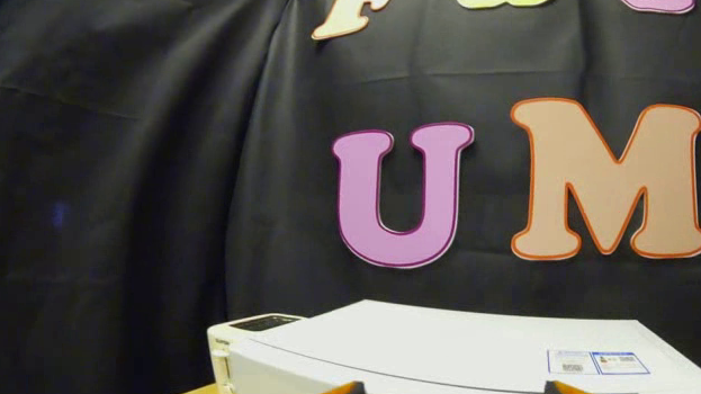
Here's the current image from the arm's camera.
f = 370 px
depth excess of point 422,231 over the small sticker at pixel 603,363 = 39.9 centimeters
nearest to cam (point 370,101|point 231,80) = Point 370,101
distance from point 270,139 to the small sticker at pixel 603,363 = 86.8 centimeters
depth of point 243,41 = 94.1 centimeters
nearest to cam (point 270,139|point 506,205) = Point 506,205
point 243,41 ↔ point 231,80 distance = 15.4 centimeters
